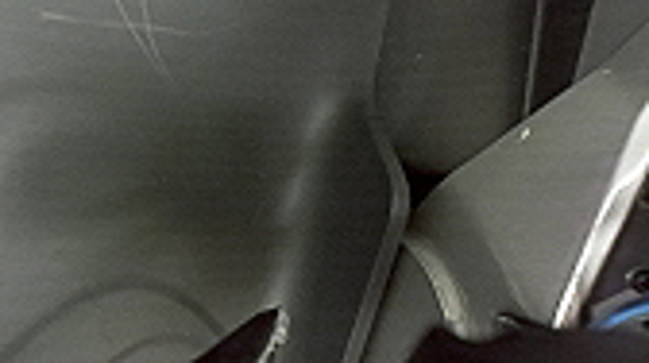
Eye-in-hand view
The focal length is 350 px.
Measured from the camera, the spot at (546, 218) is 5 in away.
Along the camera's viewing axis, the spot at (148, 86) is 6 in out.
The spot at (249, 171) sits 7 in from the camera.
